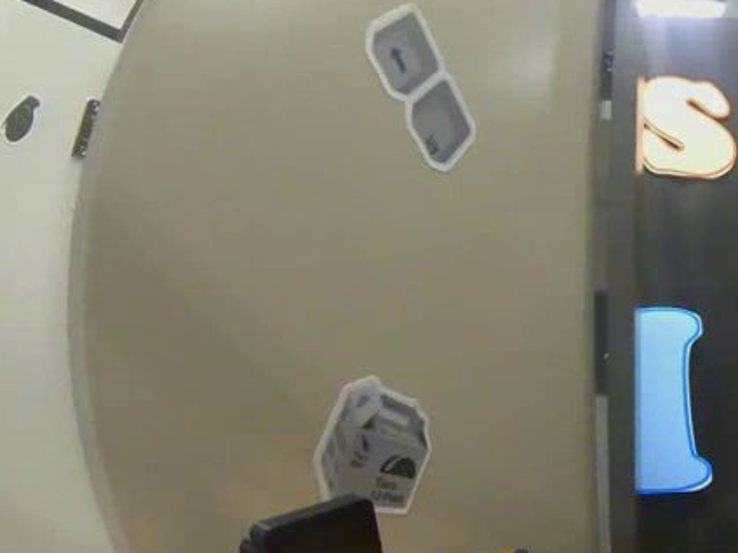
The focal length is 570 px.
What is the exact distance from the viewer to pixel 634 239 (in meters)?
0.262

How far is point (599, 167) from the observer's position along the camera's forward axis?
0.275 m

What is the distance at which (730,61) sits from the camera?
754 mm

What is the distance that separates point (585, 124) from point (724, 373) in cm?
59.9

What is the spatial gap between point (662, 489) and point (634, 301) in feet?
1.709

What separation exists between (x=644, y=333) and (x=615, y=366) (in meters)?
0.456

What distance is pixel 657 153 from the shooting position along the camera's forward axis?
74.2cm

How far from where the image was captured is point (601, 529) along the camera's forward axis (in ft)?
0.861

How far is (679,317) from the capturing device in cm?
64.0

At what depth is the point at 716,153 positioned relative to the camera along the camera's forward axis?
72.0 centimetres

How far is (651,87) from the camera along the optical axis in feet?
2.535

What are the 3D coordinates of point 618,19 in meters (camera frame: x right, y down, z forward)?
(0.126, -0.177, 0.274)

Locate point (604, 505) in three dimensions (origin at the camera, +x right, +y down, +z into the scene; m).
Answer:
(0.120, 0.145, 0.262)

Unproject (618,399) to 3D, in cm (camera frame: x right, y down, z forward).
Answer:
(12.7, 7.3, 25.8)

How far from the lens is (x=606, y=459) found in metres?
0.261
